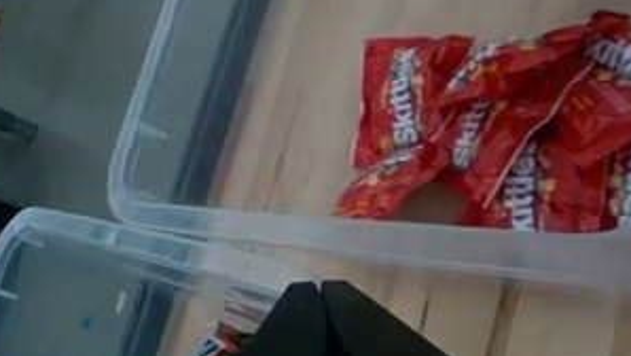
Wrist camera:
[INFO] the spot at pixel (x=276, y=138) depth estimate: 48.1 cm
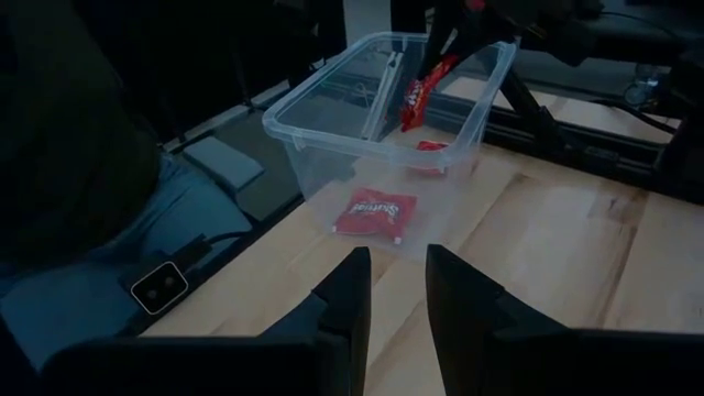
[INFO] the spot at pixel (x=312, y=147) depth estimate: 31.0 cm
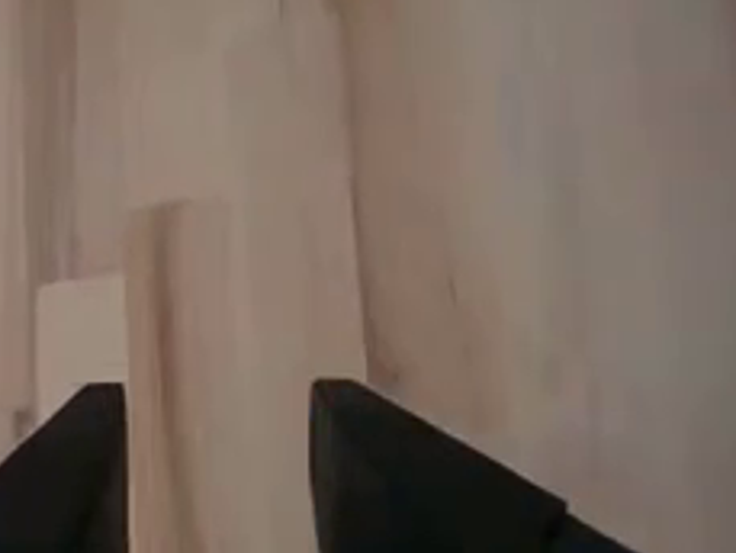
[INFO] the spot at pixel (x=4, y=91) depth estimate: 43.3 cm
